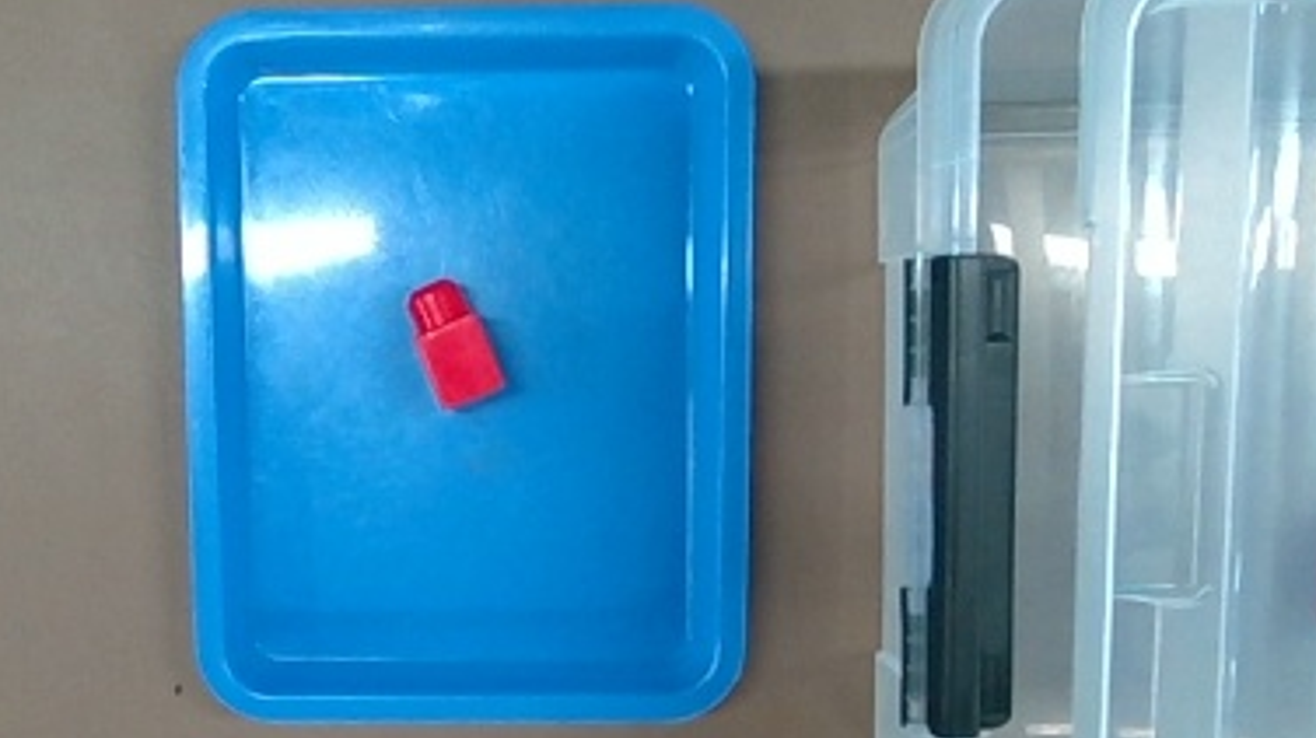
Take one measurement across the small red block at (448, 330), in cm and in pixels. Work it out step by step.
True size ≈ 5.9 cm
Opposite edges: (430, 285), (477, 402)
Size in the image = √((477 - 430)² + (402 - 285)²) = 126 px
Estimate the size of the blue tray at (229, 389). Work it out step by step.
True size ≈ 33.2 cm
Opposite edges: (469, 8), (469, 722)
Size in the image = 722 - 8 = 714 px
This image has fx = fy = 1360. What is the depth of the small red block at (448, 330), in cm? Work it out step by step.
Distance from the camera = focal length · true size / size in the image = 1360 · 5.9 / 126 = 63.7 cm
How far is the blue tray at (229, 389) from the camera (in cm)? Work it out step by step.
Distance from the camera = focal length · true size / size in the image = 1360 · 33.2 / 714 = 63.2 cm
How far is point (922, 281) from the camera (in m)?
0.496
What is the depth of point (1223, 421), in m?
0.492
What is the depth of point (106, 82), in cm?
64.5
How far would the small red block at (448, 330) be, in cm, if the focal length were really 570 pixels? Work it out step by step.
Distance from the camera = focal length · true size / size in the image = 570 · 5.9 / 126 = 26.7 cm
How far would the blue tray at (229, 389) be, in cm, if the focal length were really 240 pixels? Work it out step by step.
Distance from the camera = focal length · true size / size in the image = 240 · 33.2 / 714 = 11.2 cm
